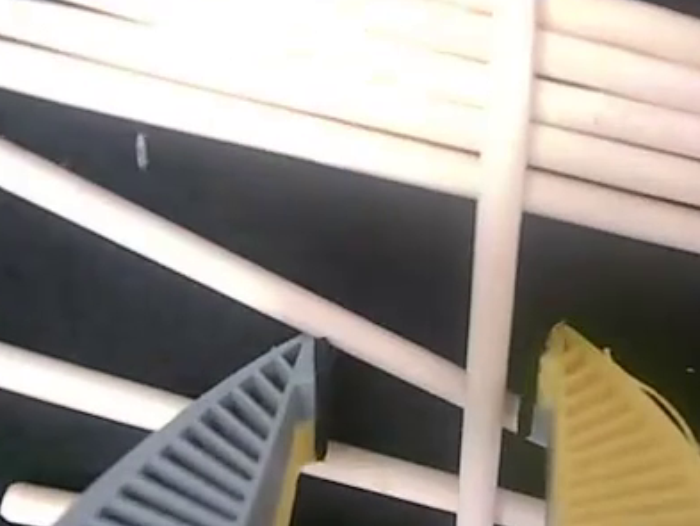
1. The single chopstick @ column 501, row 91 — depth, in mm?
Approximately 115 mm.
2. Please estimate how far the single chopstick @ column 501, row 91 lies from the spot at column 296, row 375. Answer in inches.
2.0 in
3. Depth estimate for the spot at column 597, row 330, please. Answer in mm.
Close to 132 mm.
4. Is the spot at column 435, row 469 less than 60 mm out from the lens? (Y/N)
N
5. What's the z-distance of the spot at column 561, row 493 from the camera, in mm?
Roughly 94 mm.
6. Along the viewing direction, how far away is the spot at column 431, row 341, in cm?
The camera is 13.5 cm from the spot at column 431, row 341.
